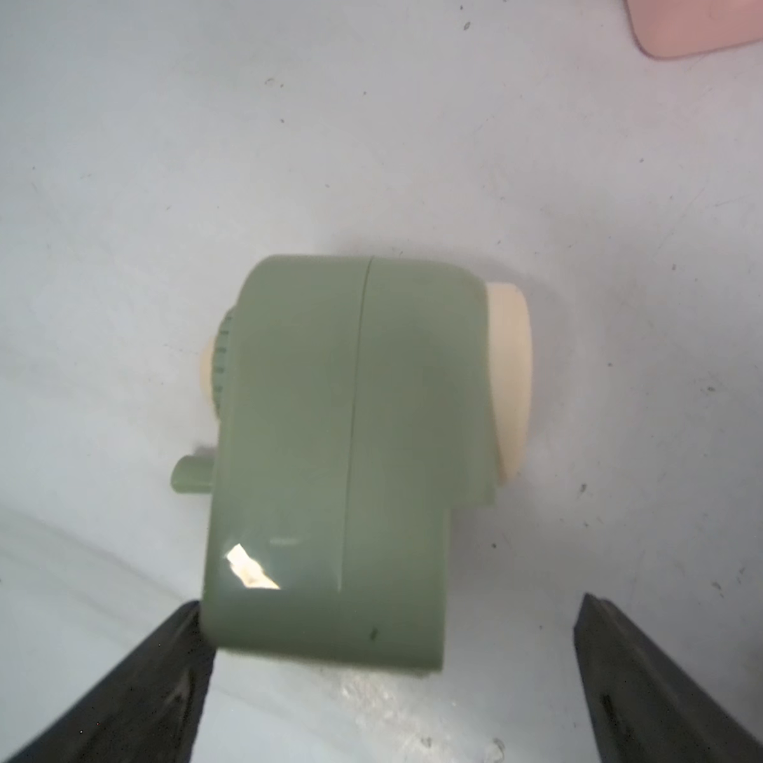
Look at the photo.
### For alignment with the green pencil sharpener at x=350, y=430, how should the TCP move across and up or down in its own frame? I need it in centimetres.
Left 0.9cm and up 4.3cm.

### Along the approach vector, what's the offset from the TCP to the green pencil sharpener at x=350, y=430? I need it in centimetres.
About 0.7cm.

